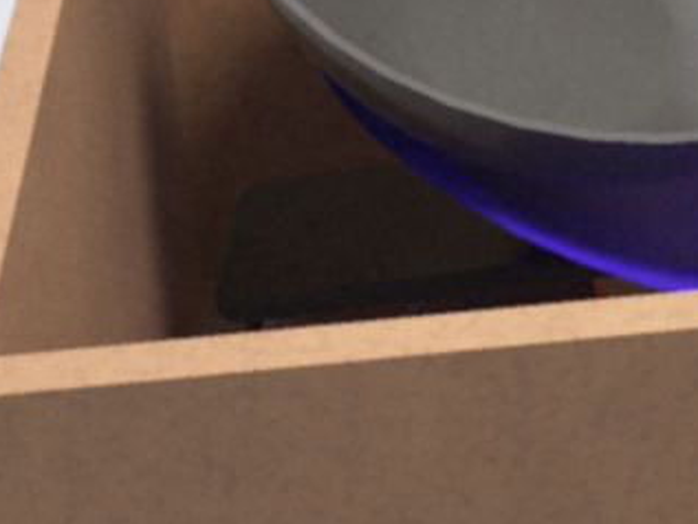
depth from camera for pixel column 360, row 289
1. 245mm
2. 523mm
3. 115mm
2
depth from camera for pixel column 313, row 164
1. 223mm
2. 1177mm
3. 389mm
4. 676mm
4
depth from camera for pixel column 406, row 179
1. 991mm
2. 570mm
2
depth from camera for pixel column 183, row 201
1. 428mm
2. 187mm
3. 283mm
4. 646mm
4
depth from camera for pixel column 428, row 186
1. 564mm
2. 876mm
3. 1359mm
1
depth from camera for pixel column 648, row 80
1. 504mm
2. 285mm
1
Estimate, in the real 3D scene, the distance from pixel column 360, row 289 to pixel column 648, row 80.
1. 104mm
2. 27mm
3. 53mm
1
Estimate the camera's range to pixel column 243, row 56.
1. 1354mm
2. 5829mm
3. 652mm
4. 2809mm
3
